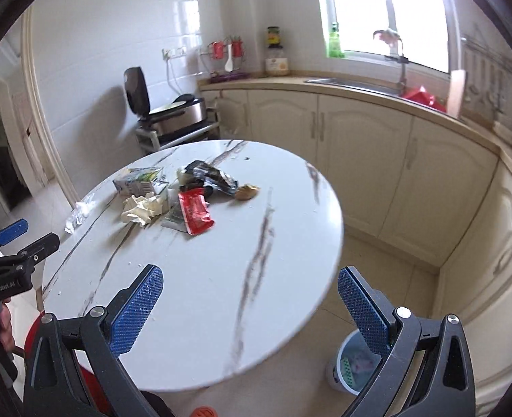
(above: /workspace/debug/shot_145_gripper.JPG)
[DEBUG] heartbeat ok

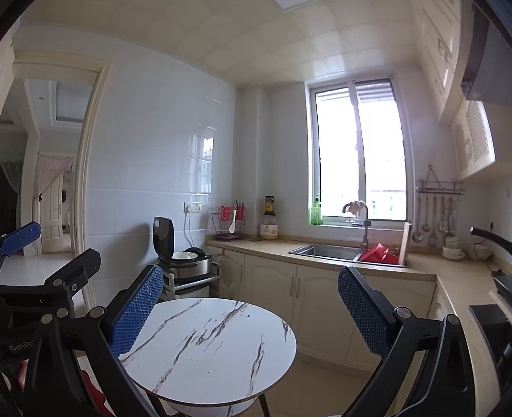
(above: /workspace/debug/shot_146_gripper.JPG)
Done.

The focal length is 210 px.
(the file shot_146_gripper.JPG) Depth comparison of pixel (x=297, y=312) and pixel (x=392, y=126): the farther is pixel (x=392, y=126).
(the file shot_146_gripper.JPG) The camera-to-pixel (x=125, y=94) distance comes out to 43.1 in.
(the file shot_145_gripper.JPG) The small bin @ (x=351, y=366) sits 21.2 in from the camera.
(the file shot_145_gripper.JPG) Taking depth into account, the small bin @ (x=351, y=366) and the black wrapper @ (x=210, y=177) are 30.8 in apart.
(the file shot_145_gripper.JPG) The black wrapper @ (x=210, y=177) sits 12.4 in from the camera.
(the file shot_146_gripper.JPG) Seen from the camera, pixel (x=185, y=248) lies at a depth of 60.4 in.
